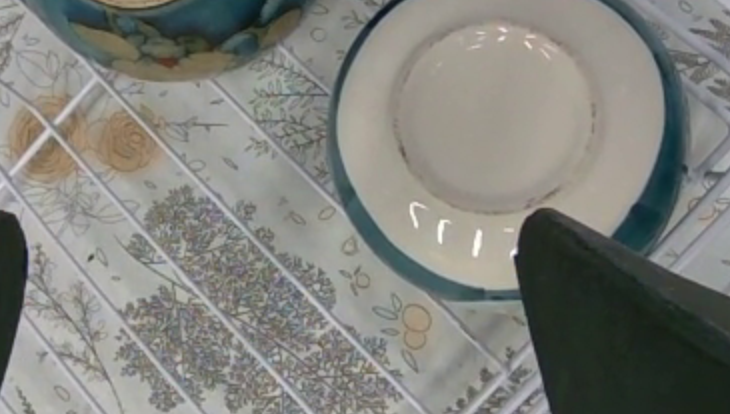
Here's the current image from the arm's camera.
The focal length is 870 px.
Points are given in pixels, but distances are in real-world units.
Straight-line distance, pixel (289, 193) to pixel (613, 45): 151 millimetres.
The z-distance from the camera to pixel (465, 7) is 254 millimetres.
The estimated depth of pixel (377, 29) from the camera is 264 millimetres.
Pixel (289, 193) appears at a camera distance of 348 millimetres.
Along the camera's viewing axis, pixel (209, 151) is 356 millimetres out.
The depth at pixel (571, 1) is 247 millimetres.
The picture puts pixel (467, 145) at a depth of 244 millimetres.
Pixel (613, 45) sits 240 millimetres from the camera.
